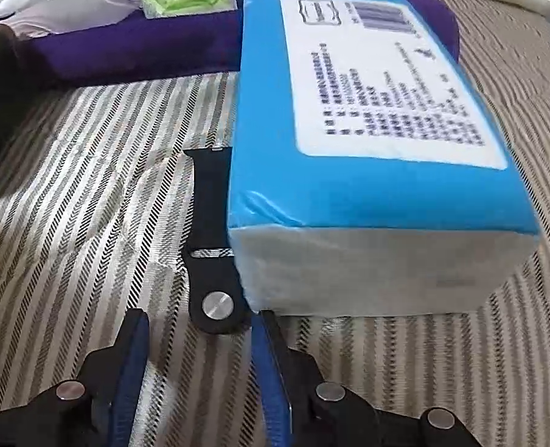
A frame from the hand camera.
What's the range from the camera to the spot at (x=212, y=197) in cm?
around 16.0 cm
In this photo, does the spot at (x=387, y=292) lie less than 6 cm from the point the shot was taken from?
nope
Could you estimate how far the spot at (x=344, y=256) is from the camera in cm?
around 9.2 cm
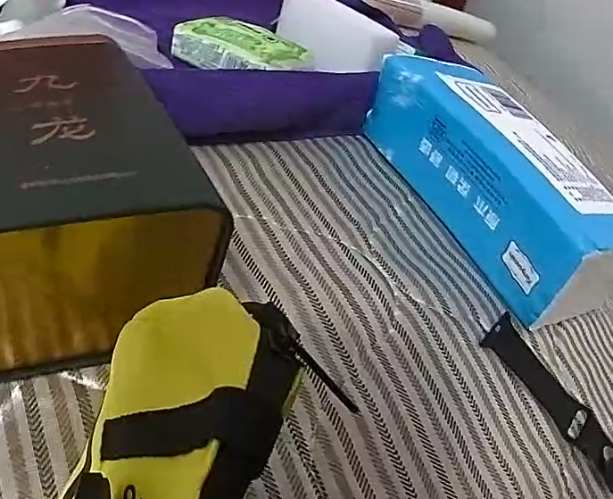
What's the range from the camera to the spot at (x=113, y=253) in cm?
around 13.6 cm
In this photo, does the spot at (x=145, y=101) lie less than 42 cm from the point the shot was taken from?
yep
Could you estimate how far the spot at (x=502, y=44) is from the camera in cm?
around 77.4 cm
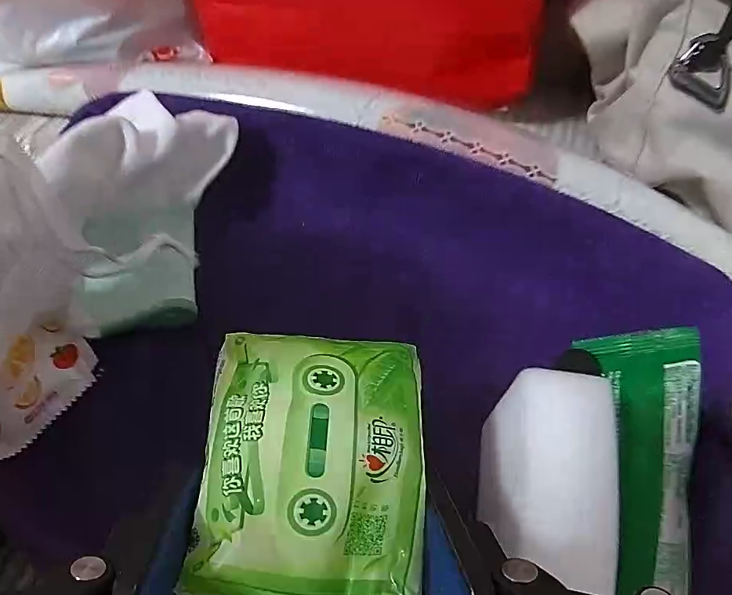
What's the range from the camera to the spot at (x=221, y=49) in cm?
around 30.6 cm
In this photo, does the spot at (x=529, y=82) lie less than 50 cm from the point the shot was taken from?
yep
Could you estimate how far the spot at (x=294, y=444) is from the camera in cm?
around 10.0 cm
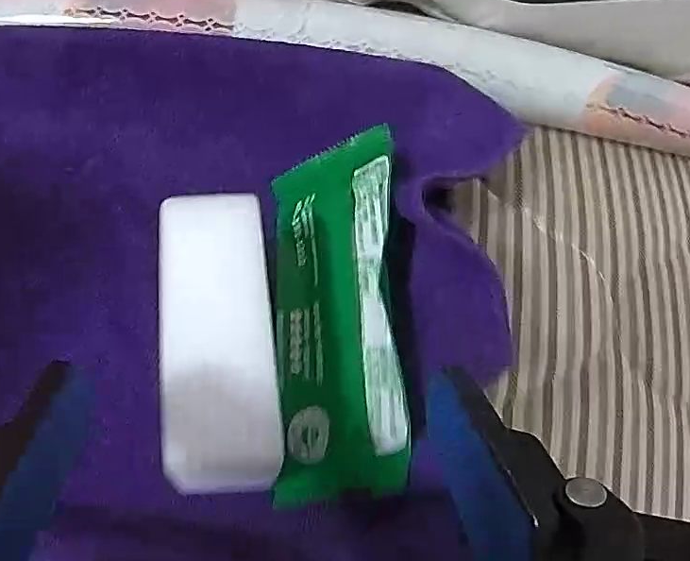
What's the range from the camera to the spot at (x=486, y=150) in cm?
around 20.8 cm
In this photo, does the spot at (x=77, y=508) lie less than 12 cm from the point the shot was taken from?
nope
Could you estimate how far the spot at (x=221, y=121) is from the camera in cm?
around 23.5 cm
